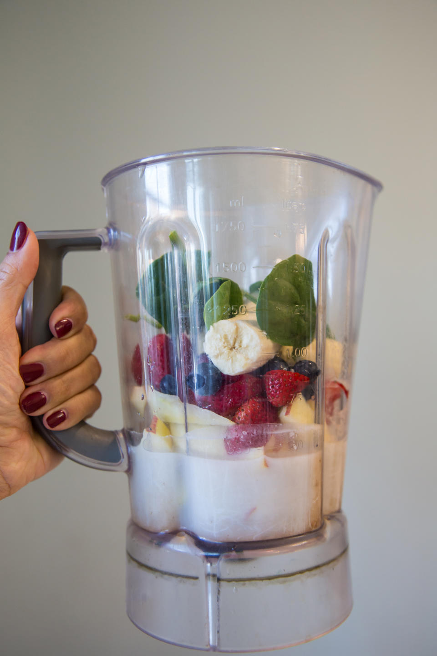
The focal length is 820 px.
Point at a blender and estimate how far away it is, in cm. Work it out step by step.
Location: (227, 387)
Opposite edges: (223, 147), (231, 651)
Size in the image = √((231 - 223)² + (651 - 147)²) = 504 px
Actual size ≈ 24.9 cm
Depth = focal length × actual size / size in the image = 820 × 24.9 / 504 = 40.5 cm
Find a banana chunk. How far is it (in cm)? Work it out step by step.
Location: (238, 344)
Opposite edges: (203, 345), (279, 344)
Size in the image = √((279 - 203)² + (345 - 344)²) = 76 px
Actual size ≈ 3.6 cm
Depth = focal length × actual size / size in the image = 820 × 3.6 / 76 = 38.8 cm
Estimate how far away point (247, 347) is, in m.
0.390
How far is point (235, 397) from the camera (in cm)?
39.3
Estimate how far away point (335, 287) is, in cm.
42.8
